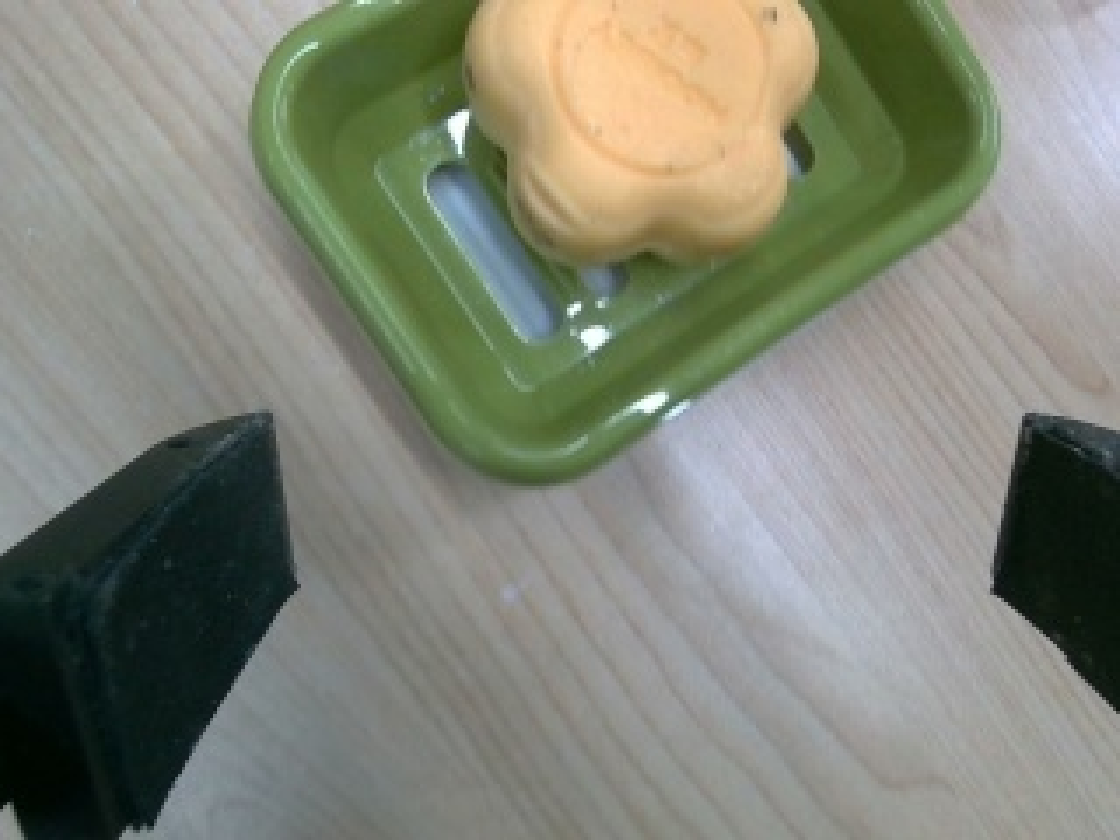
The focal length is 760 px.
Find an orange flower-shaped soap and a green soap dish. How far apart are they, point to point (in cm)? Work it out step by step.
Orange flower-shaped soap: at (642, 113), depth ≈ 12.8 cm
Green soap dish: at (439, 376), depth ≈ 12.4 cm
Difference in the image plane ≈ 5.5 cm
Depth difference = 12.8 − 12.4 = 0.4 cm
Distance = √(difference in the image plane² + depth difference²) = √(5.5² + 0.4²) = 5.5 cm
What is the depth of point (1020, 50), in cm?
19.6
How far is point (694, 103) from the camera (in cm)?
12.9
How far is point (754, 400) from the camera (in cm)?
18.1
